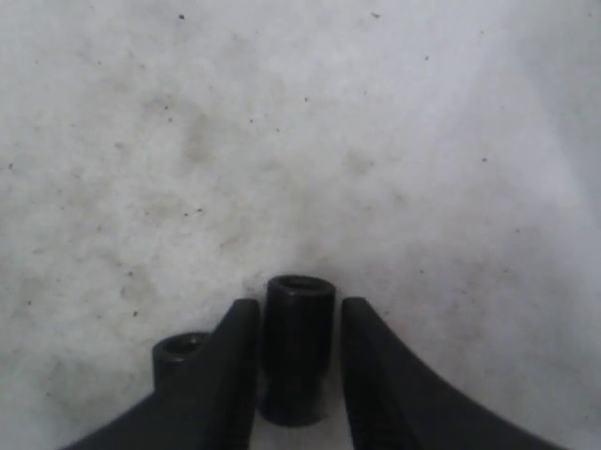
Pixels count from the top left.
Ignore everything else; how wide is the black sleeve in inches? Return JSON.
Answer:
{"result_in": 0.7}
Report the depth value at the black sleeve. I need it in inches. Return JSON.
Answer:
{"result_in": 4.3}
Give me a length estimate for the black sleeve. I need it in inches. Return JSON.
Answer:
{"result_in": 1.4}
